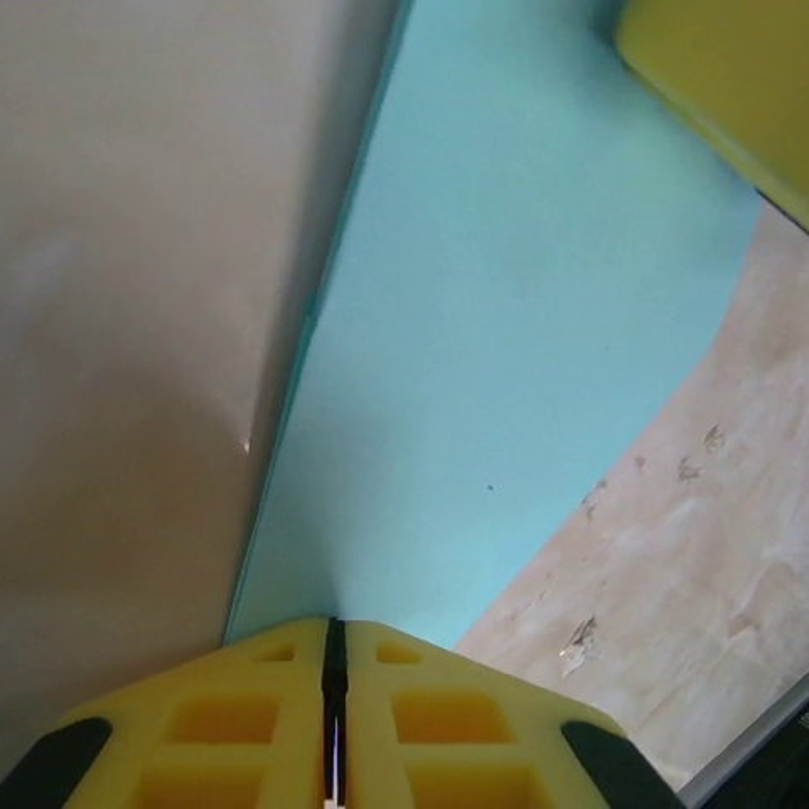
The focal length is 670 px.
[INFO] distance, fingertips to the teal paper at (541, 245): 2.5 inches
